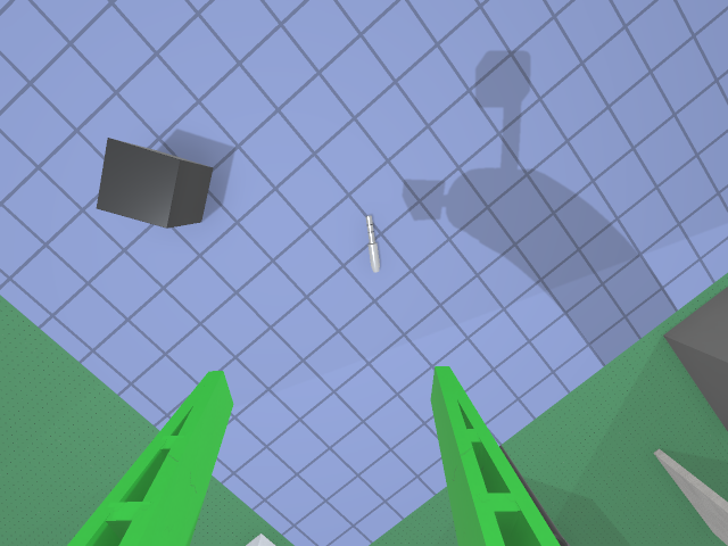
- range to the block near [152, 185] (m): 0.284
- viewer distance to the plug near [372, 246] (m): 0.375
- the surface at [694, 82] range from camera (m): 0.374
- the surface at [327, 165] camera depth (m): 0.364
